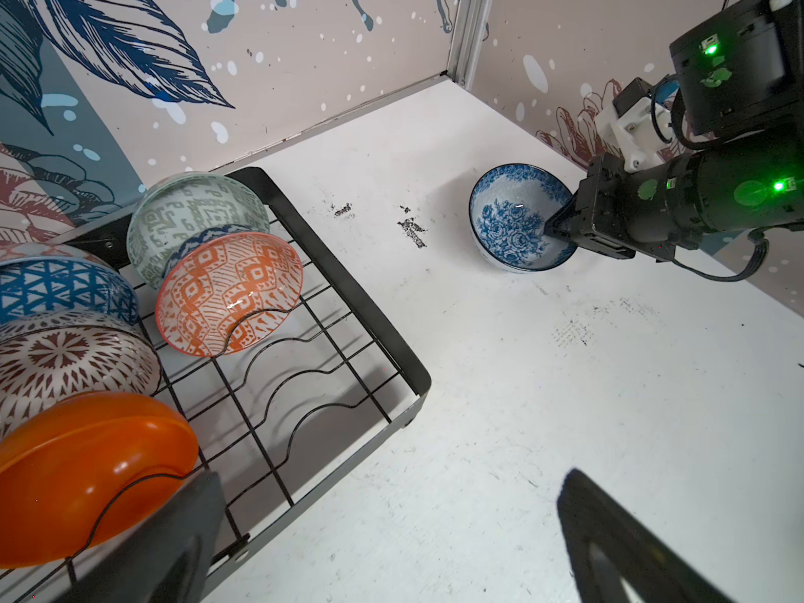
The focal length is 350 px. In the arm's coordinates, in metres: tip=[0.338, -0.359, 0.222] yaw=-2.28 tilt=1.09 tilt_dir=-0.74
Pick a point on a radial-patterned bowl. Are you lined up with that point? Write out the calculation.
Radial-patterned bowl: pixel (53, 356)
Spot straight below the gripper: (366, 531)
Gap right in the picture ≈ -0.242 m
Gap up in the picture ≈ 0.102 m
Picture right, in the arm's axes = (cos(yaw), sin(yaw)) = (cos(-2.28), sin(-2.28)) = (-0.651, -0.759)
Picture up, in the arm's axes = (-sin(yaw), cos(yaw)) = (0.759, -0.651)
Move = gap right × picture right + gap up × picture up = -0.242 × (-0.651, -0.759) + 0.102 × (0.759, -0.651) = (0.235, 0.117) m
New position = tip + move = (0.338, -0.359) + (0.235, 0.117) = (0.573, -0.242) m
Length of the move = √(0.235² + 0.117²) = 0.263 m
Lined up (within 0.02 m)? 0.263 ≥ 0.02, so no
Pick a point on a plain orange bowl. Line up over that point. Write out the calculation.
Plain orange bowl: pixel (39, 490)
Spot straight below the gripper: (366, 531)
Gap right in the picture ≈ -0.197 m
Gap up in the picture ≈ 0.016 m
Picture right, in the arm's axes = (cos(yaw), sin(yaw)) = (cos(-2.28), sin(-2.28)) = (-0.651, -0.759)
Picture up, in the arm's axes = (-sin(yaw), cos(yaw)) = (0.759, -0.651)
Move = gap right × picture right + gap up × picture up = -0.197 × (-0.651, -0.759) + 0.016 × (0.759, -0.651) = (0.140, 0.139) m
New position = tip + move = (0.338, -0.359) + (0.140, 0.139) = (0.478, -0.220) m
Length of the move = √(0.140² + 0.139²) = 0.197 m
Lined up before the move (within 0.02 m)? 0.197 ≥ 0.02, so no
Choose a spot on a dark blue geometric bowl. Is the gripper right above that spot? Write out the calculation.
Dark blue geometric bowl: pixel (42, 285)
Spot straight below the gripper: (366, 531)
Gap right in the picture ≈ -0.230 m
Gap up in the picture ≈ 0.130 m
Picture right, in the arm's axes = (cos(yaw), sin(yaw)) = (cos(-2.28), sin(-2.28)) = (-0.651, -0.759)
Picture up, in the arm's axes = (-sin(yaw), cos(yaw)) = (0.759, -0.651)
Move = gap right × picture right + gap up × picture up = -0.230 × (-0.651, -0.759) + 0.130 × (0.759, -0.651) = (0.248, 0.090) m
New position = tip + move = (0.338, -0.359) + (0.248, 0.090) = (0.586, -0.269) m
Length of the move = √(0.248² + 0.090²) = 0.264 m
Lined up (within 0.02 m)? 0.264 ≥ 0.02, so no
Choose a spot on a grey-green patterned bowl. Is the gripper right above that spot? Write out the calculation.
Grey-green patterned bowl: pixel (193, 202)
Spot straight below the gripper: (366, 531)
Gap right in the picture ≈ -0.177 m
Gap up in the picture ≈ 0.248 m
Picture right, in the arm's axes = (cos(yaw), sin(yaw)) = (cos(-2.28), sin(-2.28)) = (-0.651, -0.759)
Picture up, in the arm's axes = (-sin(yaw), cos(yaw)) = (0.759, -0.651)
Move = gap right × picture right + gap up × picture up = -0.177 × (-0.651, -0.759) + 0.248 × (0.759, -0.651) = (0.303, -0.027) m
New position = tip + move = (0.338, -0.359) + (0.303, -0.027) = (0.641, -0.386) m
Length of the move = √(0.303² + (-0.027)²) = 0.304 m
Lined up (within 0.02 m)? 0.304 ≥ 0.02, so no
